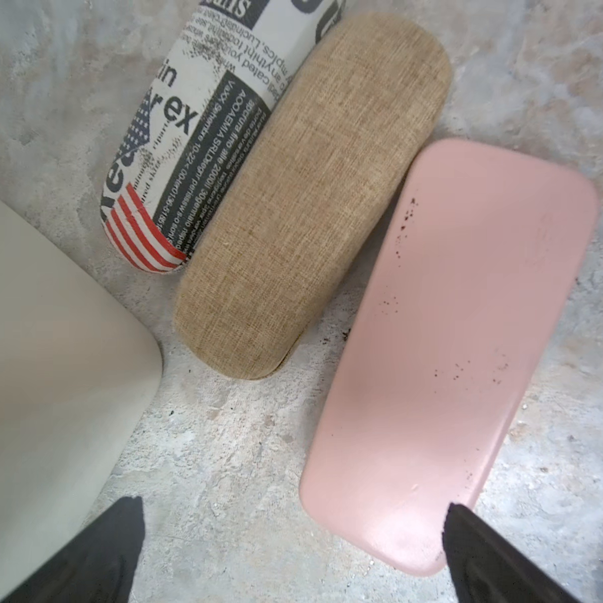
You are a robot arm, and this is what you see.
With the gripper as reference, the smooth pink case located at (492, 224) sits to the right.
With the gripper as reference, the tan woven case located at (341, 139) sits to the right.
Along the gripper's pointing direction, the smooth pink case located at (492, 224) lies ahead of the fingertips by 6 centimeters.
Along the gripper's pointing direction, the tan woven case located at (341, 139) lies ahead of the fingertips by 8 centimeters.
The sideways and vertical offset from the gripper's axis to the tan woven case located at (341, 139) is 2 centimeters to the right and 9 centimeters up.
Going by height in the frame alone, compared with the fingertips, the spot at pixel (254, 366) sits higher.
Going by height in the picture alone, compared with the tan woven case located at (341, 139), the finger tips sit lower.
